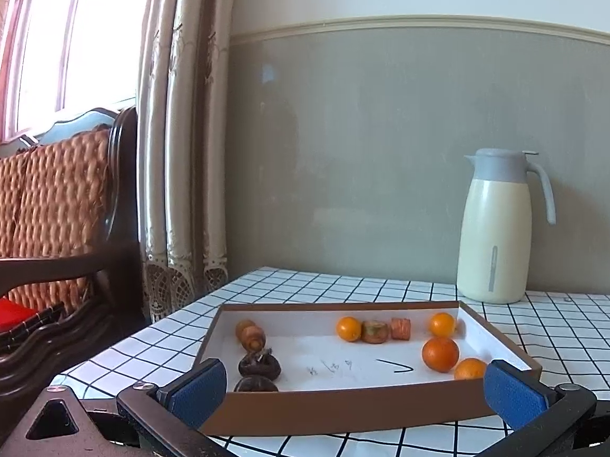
To stack the dark round fruit at (255, 383) on top of the cream thermos jug, which way across the picture must the dark round fruit at (255, 383) be moved, left or right?
A: left
B: right
Answer:
B: right
Is the horizontal gap from the orange fruit at (440, 354) to the left edge bigger than half the image width?
A: yes
B: no
Answer:
A: yes
Cropping steadily from the left border, which object starts losing pixels first: the cream thermos jug or the dark round fruit at (255, 383)?
A: the cream thermos jug
B: the dark round fruit
Answer:
B: the dark round fruit
